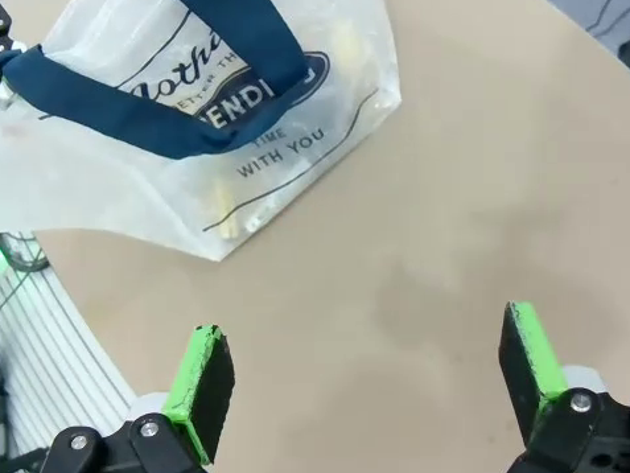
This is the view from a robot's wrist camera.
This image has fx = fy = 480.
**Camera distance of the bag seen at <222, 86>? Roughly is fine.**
0.29 metres.

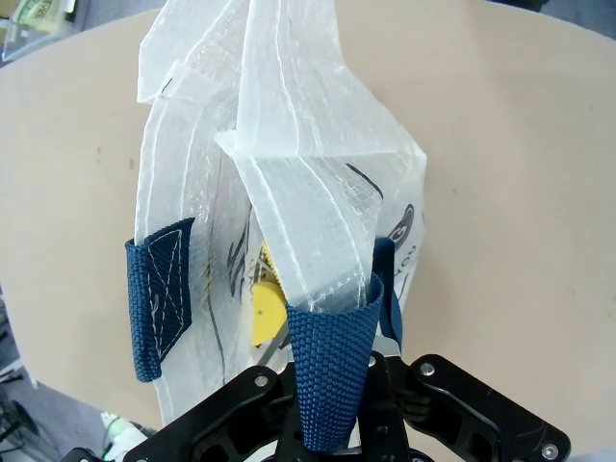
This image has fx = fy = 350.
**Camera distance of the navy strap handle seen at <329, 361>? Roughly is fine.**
0.08 metres.

